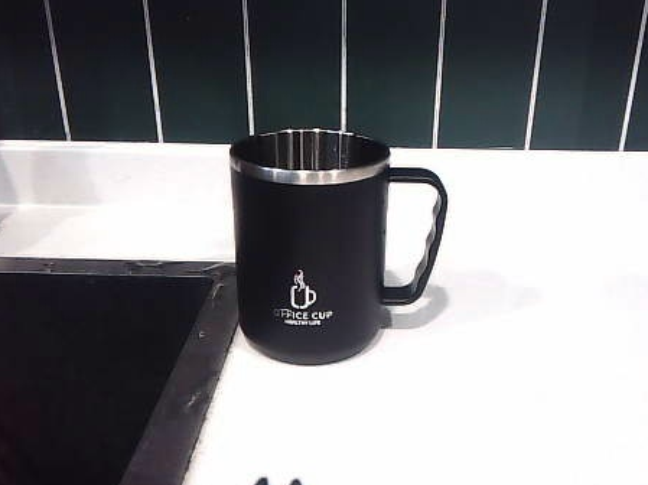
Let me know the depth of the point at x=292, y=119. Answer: Around 552mm.
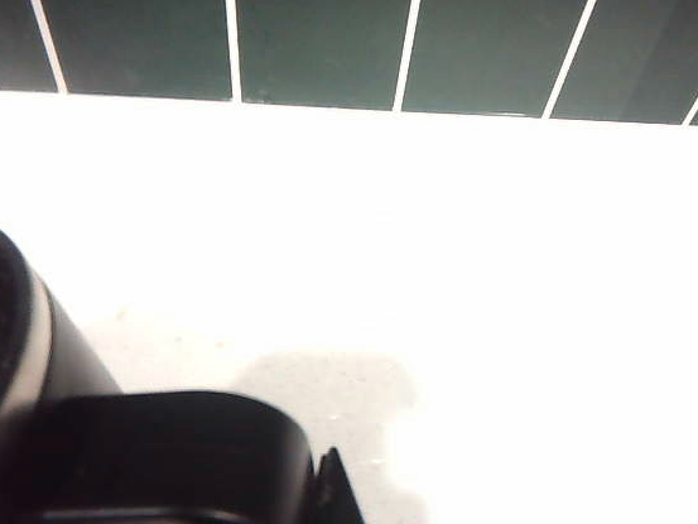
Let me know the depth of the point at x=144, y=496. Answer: Around 73mm.
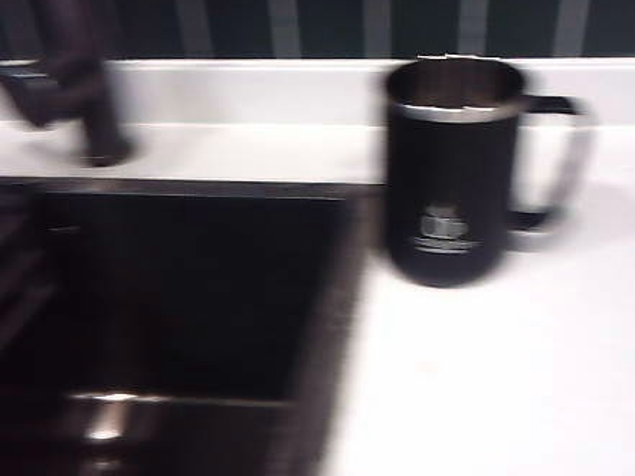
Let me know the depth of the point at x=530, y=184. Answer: Around 473mm.
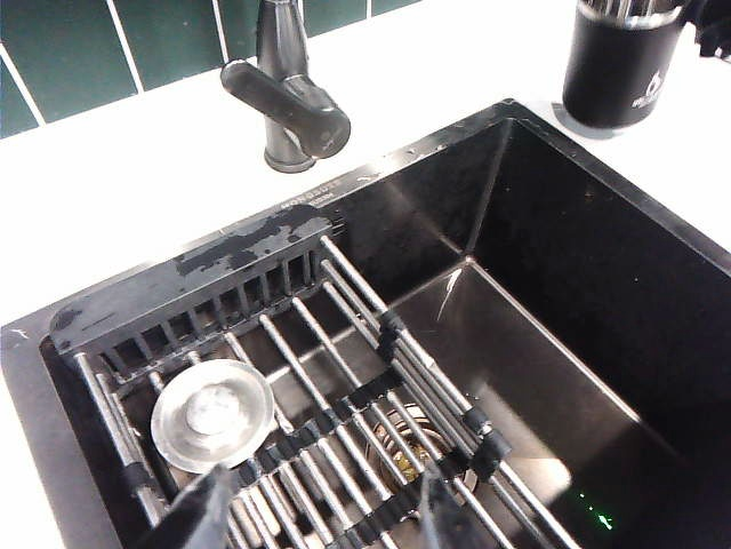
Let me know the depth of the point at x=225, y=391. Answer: Around 385mm.
